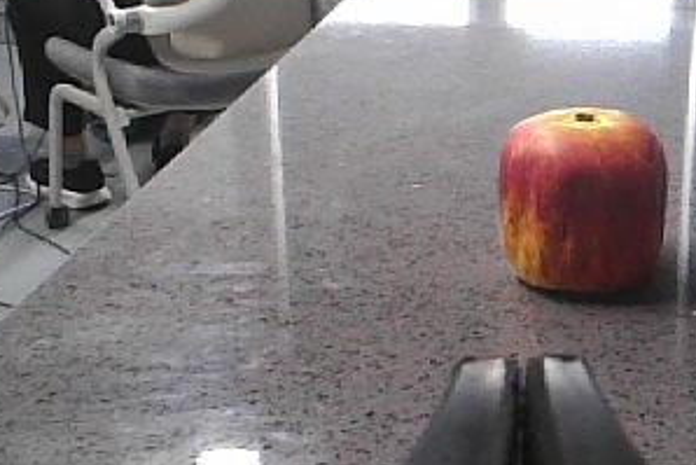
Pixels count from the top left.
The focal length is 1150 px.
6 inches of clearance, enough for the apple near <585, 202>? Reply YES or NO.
YES

